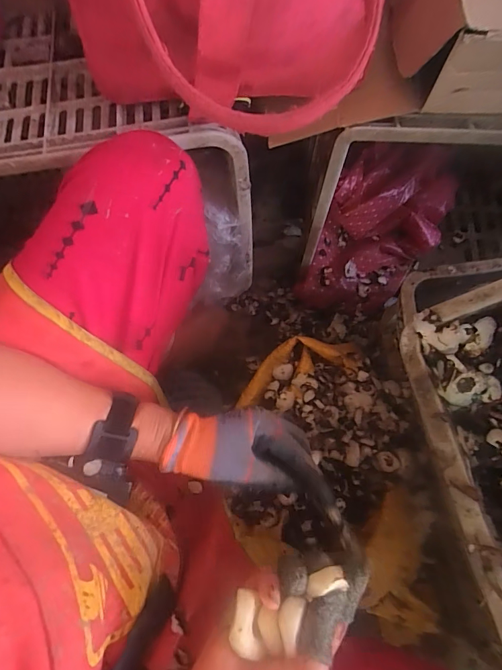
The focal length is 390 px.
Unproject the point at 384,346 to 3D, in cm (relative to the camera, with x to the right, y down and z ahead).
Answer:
(20.6, 1.7, 59.4)

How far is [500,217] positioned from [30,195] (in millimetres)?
942

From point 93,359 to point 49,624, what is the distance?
185mm

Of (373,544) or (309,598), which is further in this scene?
(373,544)

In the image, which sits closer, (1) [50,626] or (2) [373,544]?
(1) [50,626]

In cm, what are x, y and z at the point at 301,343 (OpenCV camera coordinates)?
(7.5, 1.2, 57.1)

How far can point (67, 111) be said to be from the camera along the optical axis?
1.467ft

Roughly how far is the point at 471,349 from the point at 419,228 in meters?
0.395

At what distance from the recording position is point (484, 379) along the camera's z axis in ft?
1.152

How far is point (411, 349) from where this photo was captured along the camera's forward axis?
369 millimetres

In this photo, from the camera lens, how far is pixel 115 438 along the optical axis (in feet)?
1.021

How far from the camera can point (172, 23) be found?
0.339 m

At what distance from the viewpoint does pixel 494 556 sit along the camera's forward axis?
302 mm

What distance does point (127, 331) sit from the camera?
0.342m

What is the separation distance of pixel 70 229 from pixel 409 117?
0.358 meters

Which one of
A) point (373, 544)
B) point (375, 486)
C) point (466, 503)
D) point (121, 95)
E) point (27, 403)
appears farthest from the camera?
point (375, 486)

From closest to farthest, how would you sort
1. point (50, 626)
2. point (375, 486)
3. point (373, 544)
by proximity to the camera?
1. point (50, 626)
2. point (373, 544)
3. point (375, 486)

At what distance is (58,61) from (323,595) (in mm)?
612

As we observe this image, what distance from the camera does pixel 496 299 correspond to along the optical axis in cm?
34.1

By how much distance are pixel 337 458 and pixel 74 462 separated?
33.2 centimetres

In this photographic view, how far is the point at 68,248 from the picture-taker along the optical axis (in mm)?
308

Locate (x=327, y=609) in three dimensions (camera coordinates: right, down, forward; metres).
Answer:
(0.051, 0.182, 0.256)
